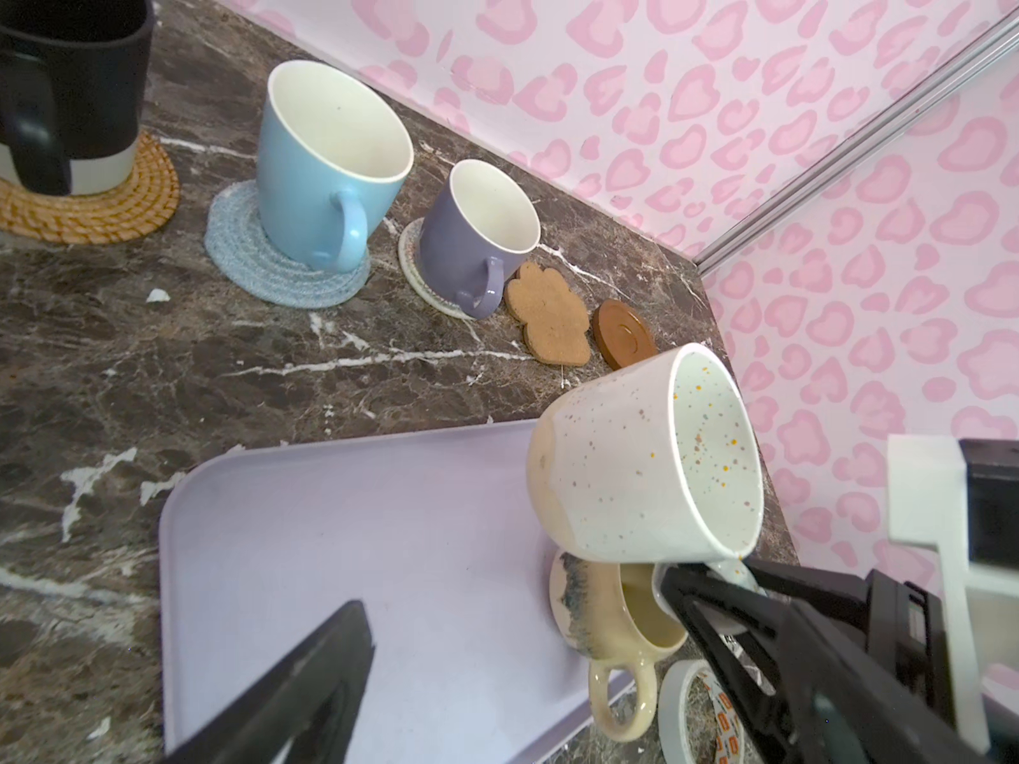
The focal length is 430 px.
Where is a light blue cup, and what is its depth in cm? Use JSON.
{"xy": [363, 149], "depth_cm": 30.9}
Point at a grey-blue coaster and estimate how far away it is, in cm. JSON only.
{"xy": [253, 263], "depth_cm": 29.8}
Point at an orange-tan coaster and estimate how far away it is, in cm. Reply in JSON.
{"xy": [550, 311], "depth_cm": 48.4}
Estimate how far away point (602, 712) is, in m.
0.293
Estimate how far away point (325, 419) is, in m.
0.294
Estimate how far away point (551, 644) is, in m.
0.330
